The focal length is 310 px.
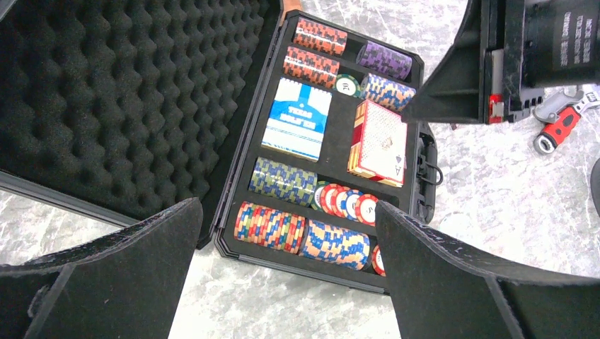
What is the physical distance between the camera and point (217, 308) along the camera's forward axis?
0.325 m

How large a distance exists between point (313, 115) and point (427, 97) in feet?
0.435

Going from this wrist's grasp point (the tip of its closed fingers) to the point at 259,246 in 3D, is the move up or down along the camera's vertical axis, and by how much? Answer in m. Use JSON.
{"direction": "down", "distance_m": 0.057}

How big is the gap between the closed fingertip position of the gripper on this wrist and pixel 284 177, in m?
0.167

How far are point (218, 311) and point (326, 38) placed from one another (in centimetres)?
34.9

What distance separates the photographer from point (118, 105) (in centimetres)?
22.4

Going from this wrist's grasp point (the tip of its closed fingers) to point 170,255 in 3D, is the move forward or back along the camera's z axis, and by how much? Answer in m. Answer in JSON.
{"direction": "back", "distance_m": 0.035}

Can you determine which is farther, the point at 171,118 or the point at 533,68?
the point at 171,118

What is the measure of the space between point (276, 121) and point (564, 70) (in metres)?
0.246

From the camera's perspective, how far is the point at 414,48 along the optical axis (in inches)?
20.33

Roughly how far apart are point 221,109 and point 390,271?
257mm

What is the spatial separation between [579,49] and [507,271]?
0.188 m

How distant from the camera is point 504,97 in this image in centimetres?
20.2

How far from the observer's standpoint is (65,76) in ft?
0.621

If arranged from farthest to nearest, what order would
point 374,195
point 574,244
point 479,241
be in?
point 574,244
point 479,241
point 374,195

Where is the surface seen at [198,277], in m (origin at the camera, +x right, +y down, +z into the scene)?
(-0.109, 0.116, 0.330)

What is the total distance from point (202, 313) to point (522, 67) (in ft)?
1.151

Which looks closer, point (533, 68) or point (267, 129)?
point (533, 68)

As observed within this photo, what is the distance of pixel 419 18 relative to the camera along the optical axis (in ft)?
1.783

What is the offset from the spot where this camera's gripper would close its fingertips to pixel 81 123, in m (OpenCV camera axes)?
(-0.139, -0.049, 0.051)

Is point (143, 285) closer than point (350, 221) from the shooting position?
Yes

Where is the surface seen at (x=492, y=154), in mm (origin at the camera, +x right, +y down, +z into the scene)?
(309, -28, 483)

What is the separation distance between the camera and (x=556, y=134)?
0.509 metres

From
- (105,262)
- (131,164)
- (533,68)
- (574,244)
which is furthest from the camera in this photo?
(574,244)

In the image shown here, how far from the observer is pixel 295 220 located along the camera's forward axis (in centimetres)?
30.7

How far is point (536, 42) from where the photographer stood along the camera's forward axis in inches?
7.50

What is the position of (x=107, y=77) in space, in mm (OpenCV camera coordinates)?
(-136, -67, 215)
